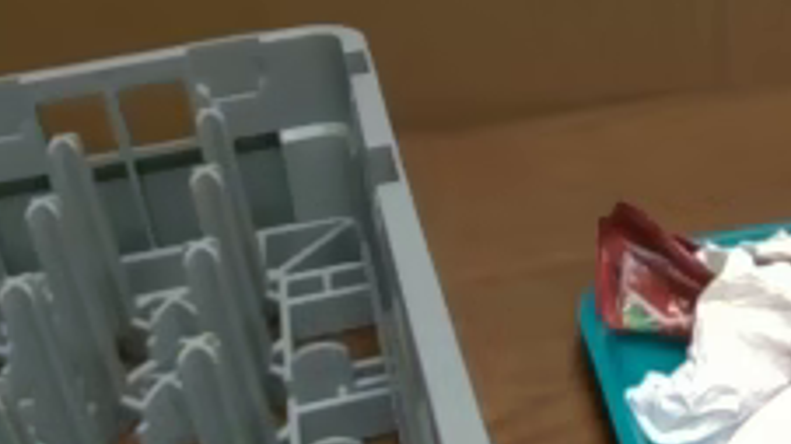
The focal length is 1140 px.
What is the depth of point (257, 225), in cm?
47.4
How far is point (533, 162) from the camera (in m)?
0.570
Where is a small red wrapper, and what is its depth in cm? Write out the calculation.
Position in the image: (656, 277)
Endpoints: (645, 334), (658, 230)
Size in pixels = sqrt((658 - 645)^2 + (334 - 230)^2) = 105 px
Physical size ≈ 3.8 cm
Depth = focal length * physical size / size in pixels = 1140 * 3.8 / 105 = 41.3 cm
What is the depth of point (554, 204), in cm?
53.0
